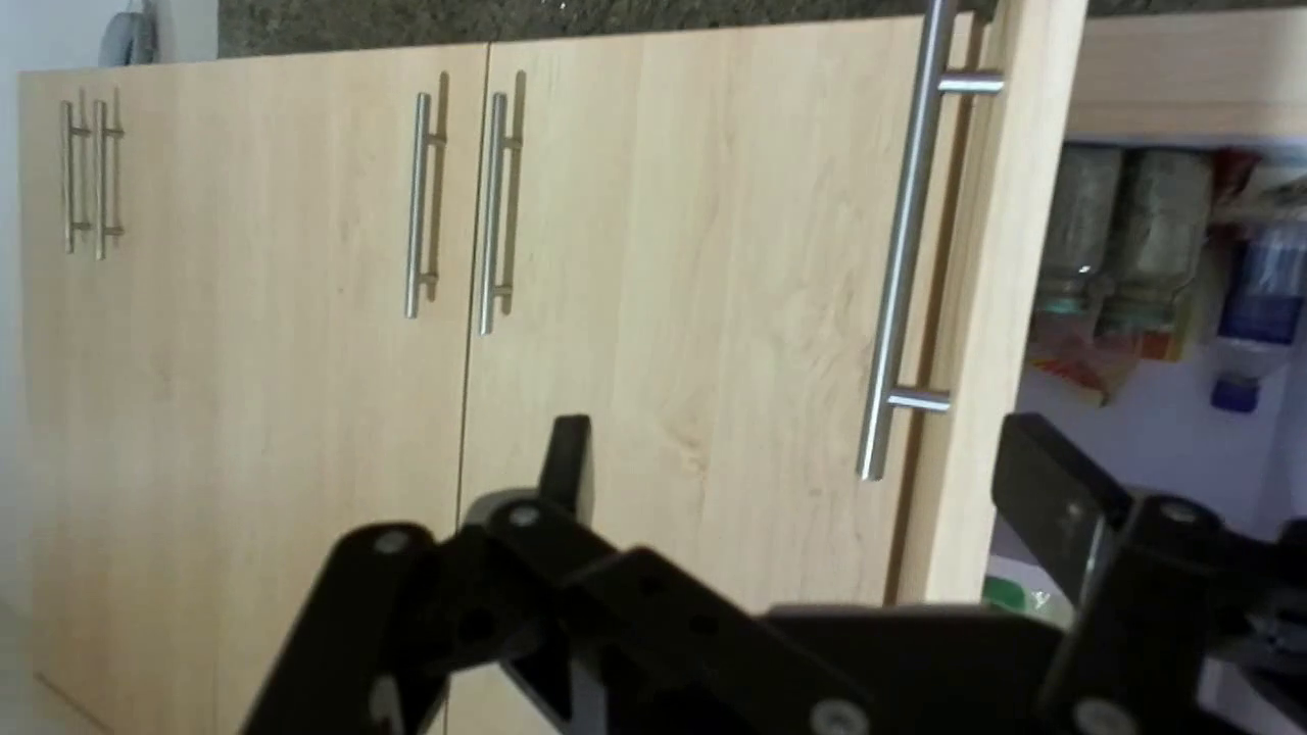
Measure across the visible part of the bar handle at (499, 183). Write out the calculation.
True span ~ 20.3 cm
Edge pixels: (491, 331), (505, 94)
Apparent span = sqrt((505 - 491)**2 + (331 - 94)**2) = 237 px
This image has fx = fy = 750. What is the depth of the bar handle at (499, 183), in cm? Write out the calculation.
Distance = focal length * true span / apparent span = 750 * 20.3 / 237 = 64.2 cm
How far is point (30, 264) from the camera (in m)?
1.118
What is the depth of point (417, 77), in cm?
69.7
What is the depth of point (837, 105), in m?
0.505
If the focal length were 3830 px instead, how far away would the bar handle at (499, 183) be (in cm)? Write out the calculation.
Distance = focal length * true span / apparent span = 3830 * 20.3 / 237 = 328.1 cm
